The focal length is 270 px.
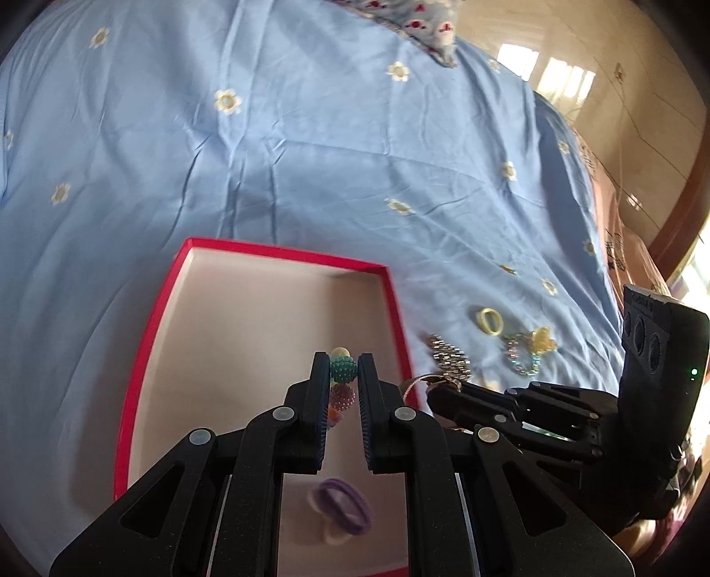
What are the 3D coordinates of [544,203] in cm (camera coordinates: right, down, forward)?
(52.7, -23.1, 54.6)

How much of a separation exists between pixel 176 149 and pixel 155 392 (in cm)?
34.8

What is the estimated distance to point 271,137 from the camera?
0.373 meters

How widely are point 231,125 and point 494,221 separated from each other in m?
0.510

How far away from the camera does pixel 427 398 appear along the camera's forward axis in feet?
0.491

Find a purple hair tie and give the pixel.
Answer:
(341, 506)

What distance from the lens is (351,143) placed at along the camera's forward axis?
1.383 ft

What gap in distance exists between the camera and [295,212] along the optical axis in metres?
0.334

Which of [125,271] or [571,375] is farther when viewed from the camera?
[571,375]

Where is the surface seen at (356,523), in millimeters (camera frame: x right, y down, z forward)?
(10, 156, 136)

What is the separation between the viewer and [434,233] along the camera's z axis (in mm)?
389

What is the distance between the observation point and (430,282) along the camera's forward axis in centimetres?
32.0

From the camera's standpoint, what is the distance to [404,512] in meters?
0.152

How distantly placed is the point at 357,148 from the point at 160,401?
17.85 inches

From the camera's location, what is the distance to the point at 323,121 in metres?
0.397

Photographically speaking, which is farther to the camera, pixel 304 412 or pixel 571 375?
pixel 571 375

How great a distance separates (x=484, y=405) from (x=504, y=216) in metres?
0.513

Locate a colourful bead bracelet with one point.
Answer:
(344, 371)

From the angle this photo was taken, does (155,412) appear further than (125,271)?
No

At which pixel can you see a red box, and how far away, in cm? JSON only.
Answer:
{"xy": [146, 346], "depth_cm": 16.1}
